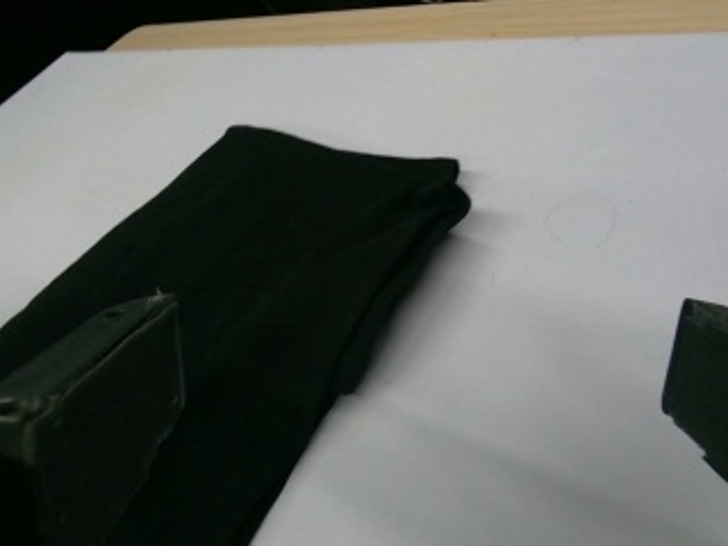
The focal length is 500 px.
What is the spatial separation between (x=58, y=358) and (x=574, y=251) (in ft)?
0.614

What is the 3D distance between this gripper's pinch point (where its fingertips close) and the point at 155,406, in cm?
5.7

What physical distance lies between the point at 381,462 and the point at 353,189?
0.137 metres

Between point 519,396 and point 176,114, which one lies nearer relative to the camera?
point 519,396

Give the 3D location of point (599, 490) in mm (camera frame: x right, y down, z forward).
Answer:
(71, 65, 146)

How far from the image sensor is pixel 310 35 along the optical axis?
1.546 feet

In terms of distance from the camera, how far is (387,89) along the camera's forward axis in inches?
12.85

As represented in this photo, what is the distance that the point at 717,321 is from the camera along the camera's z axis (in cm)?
7.9

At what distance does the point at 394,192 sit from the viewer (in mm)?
236

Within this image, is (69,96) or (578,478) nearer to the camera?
(578,478)

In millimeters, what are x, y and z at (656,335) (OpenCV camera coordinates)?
(102, 22, 169)

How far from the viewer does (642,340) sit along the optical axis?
0.169 meters

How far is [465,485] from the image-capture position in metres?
0.160

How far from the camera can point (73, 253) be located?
32.6 cm

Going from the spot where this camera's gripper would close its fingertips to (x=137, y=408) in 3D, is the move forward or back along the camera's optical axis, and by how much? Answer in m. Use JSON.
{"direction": "back", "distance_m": 0.039}

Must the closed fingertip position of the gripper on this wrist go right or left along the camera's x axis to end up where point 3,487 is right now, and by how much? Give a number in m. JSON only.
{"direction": "left", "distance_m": 0.051}

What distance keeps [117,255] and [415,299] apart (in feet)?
0.631

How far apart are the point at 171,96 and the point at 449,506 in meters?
0.406

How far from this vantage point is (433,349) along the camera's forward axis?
195 millimetres

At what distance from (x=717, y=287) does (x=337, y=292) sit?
147mm

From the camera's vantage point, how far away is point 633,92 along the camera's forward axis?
0.822 ft

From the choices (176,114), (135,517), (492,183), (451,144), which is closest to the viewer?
(135,517)

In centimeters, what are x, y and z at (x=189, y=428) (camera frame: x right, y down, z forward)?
(-7.2, 6.4, 20.5)

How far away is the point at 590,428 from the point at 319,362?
105 mm

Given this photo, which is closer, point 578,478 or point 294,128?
point 578,478

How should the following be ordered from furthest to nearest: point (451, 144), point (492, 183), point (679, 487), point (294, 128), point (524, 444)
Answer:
1. point (294, 128)
2. point (451, 144)
3. point (492, 183)
4. point (524, 444)
5. point (679, 487)

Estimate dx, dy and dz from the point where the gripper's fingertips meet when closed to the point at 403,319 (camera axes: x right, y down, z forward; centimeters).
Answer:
(0.6, 1.3, 9.7)
